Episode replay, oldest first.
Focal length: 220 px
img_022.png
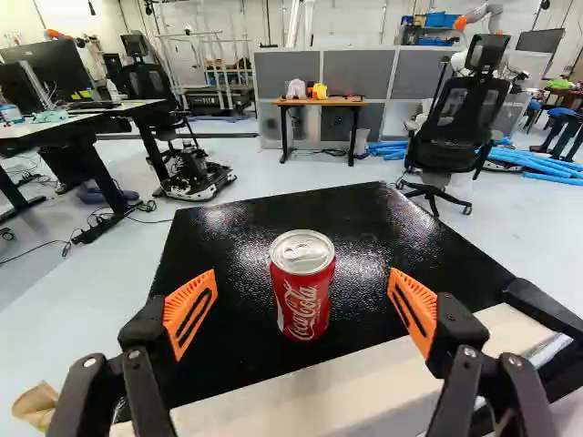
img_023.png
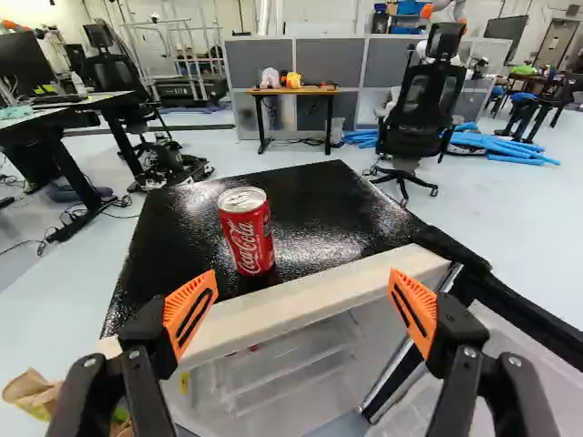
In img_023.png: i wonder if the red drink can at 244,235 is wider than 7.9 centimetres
Nope

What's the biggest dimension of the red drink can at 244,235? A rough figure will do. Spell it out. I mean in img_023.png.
Eleven centimetres

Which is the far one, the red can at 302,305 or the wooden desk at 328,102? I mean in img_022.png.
The wooden desk

